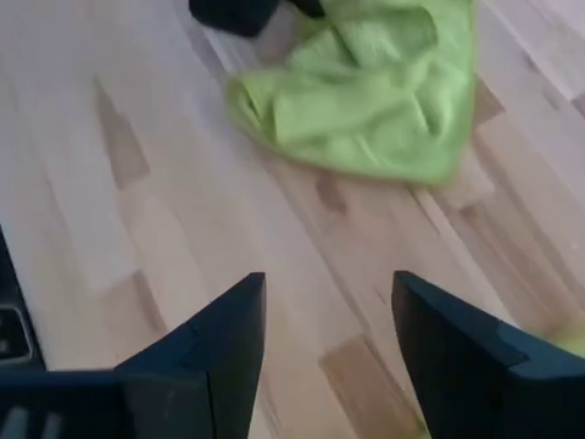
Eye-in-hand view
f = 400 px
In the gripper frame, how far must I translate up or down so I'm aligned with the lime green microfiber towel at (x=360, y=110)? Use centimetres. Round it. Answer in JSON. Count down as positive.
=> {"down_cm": -3}
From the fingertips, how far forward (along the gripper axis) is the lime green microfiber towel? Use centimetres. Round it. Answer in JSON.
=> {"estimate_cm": 21}
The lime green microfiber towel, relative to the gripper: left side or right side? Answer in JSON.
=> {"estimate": "right"}
